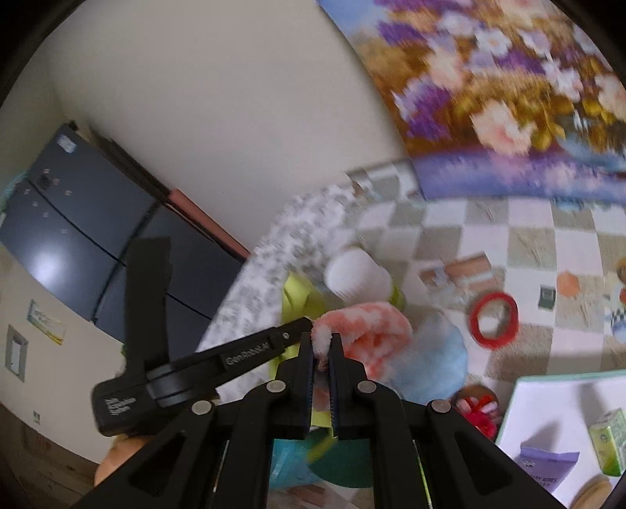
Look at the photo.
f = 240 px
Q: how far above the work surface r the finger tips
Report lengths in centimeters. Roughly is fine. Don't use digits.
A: fifteen centimetres
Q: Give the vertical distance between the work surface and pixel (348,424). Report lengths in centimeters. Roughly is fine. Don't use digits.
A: eighteen centimetres
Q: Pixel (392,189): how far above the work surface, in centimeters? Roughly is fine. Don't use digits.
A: zero centimetres
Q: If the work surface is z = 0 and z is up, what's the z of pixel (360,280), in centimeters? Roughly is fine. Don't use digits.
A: ten centimetres
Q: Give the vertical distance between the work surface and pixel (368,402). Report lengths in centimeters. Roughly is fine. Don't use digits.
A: eighteen centimetres
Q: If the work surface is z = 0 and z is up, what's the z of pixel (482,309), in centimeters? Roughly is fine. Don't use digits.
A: zero centimetres
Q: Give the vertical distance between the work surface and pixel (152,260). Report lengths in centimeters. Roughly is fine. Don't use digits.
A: twenty-five centimetres
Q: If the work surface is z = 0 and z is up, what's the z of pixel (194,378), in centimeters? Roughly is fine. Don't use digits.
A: twenty-one centimetres
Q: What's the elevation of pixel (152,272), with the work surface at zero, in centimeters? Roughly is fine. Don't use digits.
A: twenty-four centimetres
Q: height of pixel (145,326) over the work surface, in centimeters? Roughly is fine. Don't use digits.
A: twenty-three centimetres
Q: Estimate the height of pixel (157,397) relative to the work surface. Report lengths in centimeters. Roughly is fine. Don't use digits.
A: twenty-two centimetres
